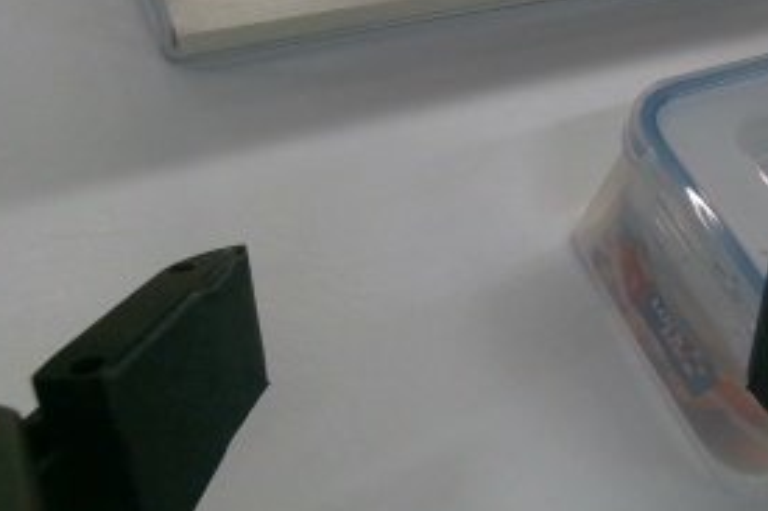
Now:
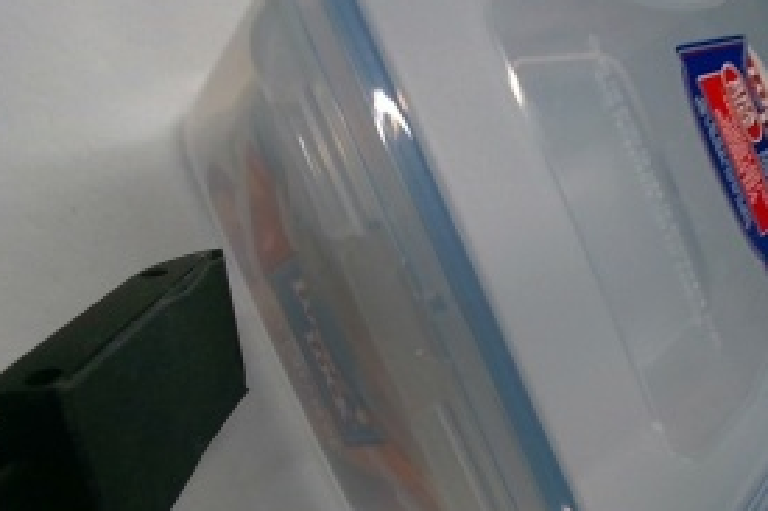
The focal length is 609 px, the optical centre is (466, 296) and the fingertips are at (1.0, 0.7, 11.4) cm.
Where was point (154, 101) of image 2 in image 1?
[556, 227]
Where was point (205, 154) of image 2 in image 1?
[590, 247]
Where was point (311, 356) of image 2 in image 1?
[666, 343]
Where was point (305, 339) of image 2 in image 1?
[662, 333]
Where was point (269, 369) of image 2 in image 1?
[635, 366]
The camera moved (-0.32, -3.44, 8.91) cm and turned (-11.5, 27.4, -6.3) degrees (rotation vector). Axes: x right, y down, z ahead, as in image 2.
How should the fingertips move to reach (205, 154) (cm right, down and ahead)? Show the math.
In image 1: (590, 247)
Lens distortion: small
Without the rotation = (590, 247) rotated by (11.5, -27.4, 6.3) degrees = (304, 114)
Disparity in x = 304 - 205 = 99 px
Pixels from centre = 304 - 466 = -162 px
Depth = (focal length * move right - pixels from centre * move ahead) / disparity = (609 * (-0.32) - (-162) * 8.91) / 99 = (-194.88 - (-1443.42)) / 99 = 1248.54 / 99 = 12.6 cm
Right of the camera = (x - centre x) * depth / focal length = (205 - 466) * 12.6 / 609 = -5.4 cm
Down from the camera = (y - centre y) * depth / focal length = (154 - 296) * 12.6 / 609 = -2.9 cm
From the fingertips = (right, down, depth) - fingertips = (-5.4, -2.9, 12.6) - (1.0, 0.7, 11.4) = (-6.4, -3.6, 1.2) cm
Is that point where the fingertips would close? no
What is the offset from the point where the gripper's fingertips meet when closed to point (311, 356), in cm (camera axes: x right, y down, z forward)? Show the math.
In image 1: (666, 343)
Lens distortion: small
Without the rotation = (666, 343) rotated by (11.5, -27.4, 6.3) degrees = (368, 224)
Disparity in y = 224 - 356 = -132 px
Pixels from centre = 224 - 296 = -72 px
Depth = (focal length * move down - pixels from centre * move ahead) / disparity = (609 * (-3.44) - (-72) * 8.91) / (-132) = (-2094.96 - (-641.52)) / (-132) = -1453.44 / (-132) = 11.0 cm
Right of the camera = (x - centre x) * depth / focal length = (311 - 466) * 11.0 / 609 = -2.8 cm
Down from the camera = (y - centre y) * depth / focal length = (356 - 296) * 11.0 / 609 = 1.1 cm
From the fingertips = (right, down, depth) - fingertips = (-2.8, 1.1, 11.0) - (1.0, 0.7, 11.4) = (-3.8, 0.4, -0.4) cm
Is that point where the fingertips would close? maybe
